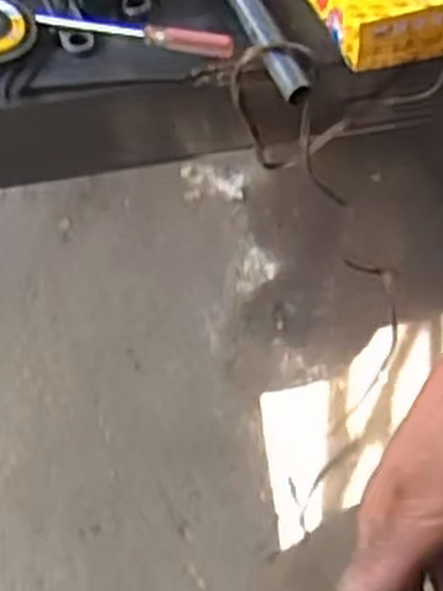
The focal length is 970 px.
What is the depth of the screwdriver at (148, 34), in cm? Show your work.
Edges: (36, 22), (235, 48)
True span across the line of sight ~ 18.6 cm
Span in the image = sqrt((235 - 36)**2 + (48 - 22)**2) = 201 px
Depth = focal length * true span / span in the image = 970 * 18.6 / 201 = 89.8 cm
